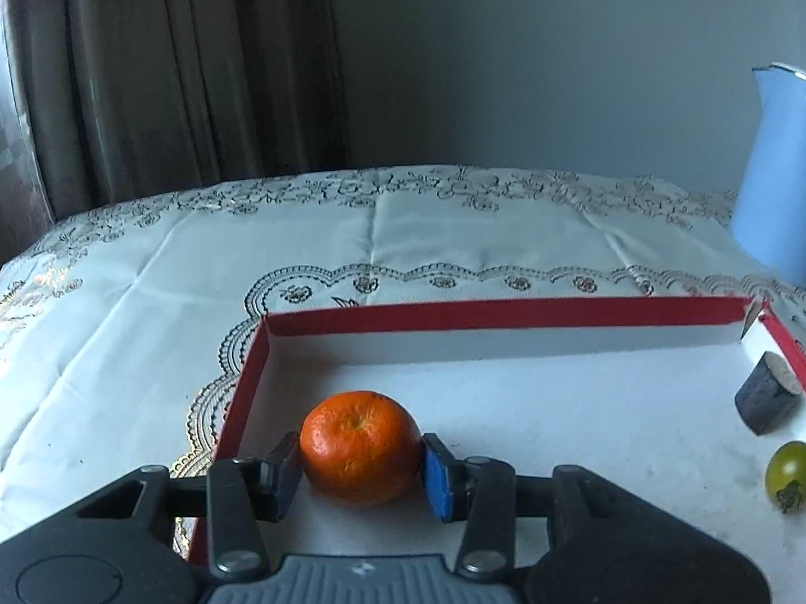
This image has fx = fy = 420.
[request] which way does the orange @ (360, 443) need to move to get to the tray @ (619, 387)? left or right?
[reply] right
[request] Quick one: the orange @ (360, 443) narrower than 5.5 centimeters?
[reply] yes
